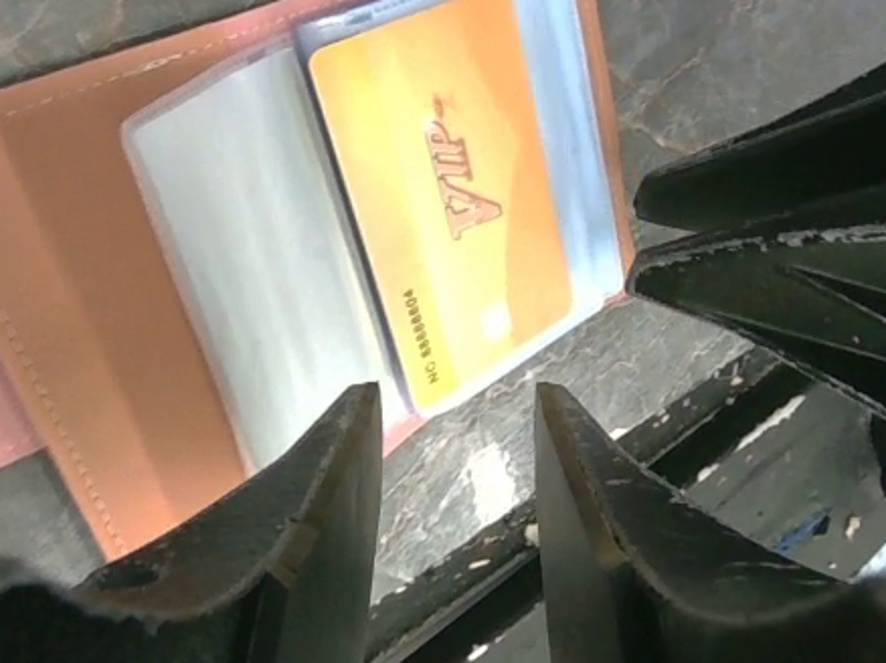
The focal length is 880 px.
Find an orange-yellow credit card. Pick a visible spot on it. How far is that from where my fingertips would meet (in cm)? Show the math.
Where the fingertips would meet: pixel (457, 407), depth ~ 14.9 cm
Orange-yellow credit card: pixel (421, 83), depth ~ 18.9 cm
Forward = object depth - fingertip depth = 18.9 - 14.9 = 4.0 cm
Right of the fingertips ~ -0.8 cm
Down from the fingertips ~ -6.5 cm
Total distance = sqrt(forward**2 + right**2 + down**2) = sqrt(4.0**2 + (-0.8)**2 + (-6.5)**2) = 7.7 cm
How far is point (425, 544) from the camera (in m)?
0.231
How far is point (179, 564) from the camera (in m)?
0.076
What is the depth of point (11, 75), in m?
0.148
